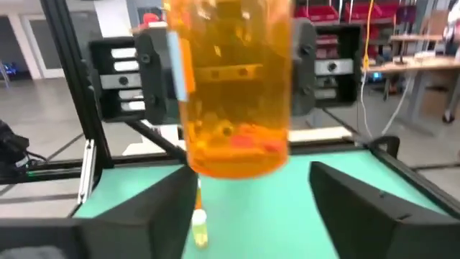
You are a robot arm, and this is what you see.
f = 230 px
Input: Is the orange medicine bottle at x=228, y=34 on the gripper's right or left side?
A) left B) right
Output: A)
